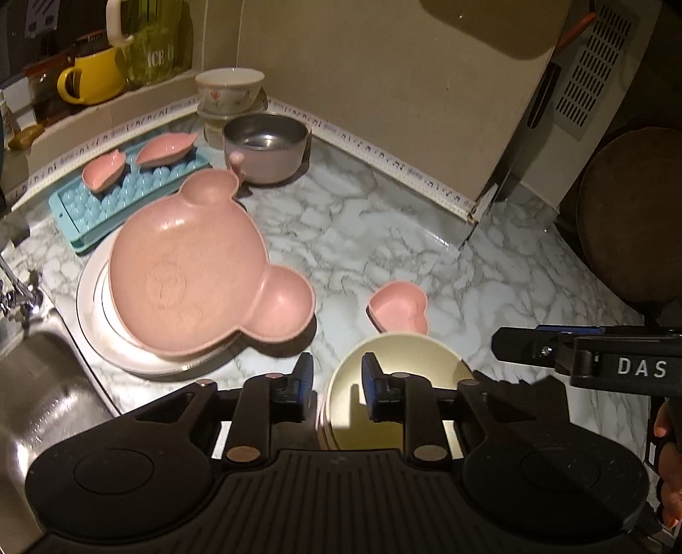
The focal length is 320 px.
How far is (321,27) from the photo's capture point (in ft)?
1.151

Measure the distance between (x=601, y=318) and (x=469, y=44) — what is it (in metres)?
0.509

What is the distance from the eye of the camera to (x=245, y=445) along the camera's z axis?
6.2cm

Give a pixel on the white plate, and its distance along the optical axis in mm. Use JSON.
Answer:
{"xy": [92, 315], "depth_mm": 243}

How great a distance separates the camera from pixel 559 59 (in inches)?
13.50

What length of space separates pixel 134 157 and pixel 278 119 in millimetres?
237

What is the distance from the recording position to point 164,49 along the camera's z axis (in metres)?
0.342

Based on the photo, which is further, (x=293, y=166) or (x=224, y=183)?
(x=293, y=166)

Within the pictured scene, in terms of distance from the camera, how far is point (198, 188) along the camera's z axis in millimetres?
345

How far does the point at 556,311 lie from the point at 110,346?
1.902ft

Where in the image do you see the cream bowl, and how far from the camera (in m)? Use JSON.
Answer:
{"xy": [415, 356], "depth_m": 0.215}

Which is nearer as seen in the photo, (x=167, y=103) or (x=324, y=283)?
(x=324, y=283)

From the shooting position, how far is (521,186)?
0.537 m

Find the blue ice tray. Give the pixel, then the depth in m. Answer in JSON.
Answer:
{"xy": [85, 204], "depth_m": 0.328}

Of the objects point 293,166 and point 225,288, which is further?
point 293,166

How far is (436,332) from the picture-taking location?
34.8cm

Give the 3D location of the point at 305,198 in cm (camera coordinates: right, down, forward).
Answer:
(-4.5, -12.1, 44.3)

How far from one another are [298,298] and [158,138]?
35.4cm

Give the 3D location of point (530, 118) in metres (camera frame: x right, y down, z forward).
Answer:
(0.297, -0.255, 0.377)

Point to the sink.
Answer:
(39, 384)

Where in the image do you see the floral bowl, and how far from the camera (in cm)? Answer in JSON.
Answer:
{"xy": [230, 91], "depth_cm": 39.2}

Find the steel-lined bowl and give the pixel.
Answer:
(267, 147)

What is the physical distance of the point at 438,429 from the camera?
68 mm
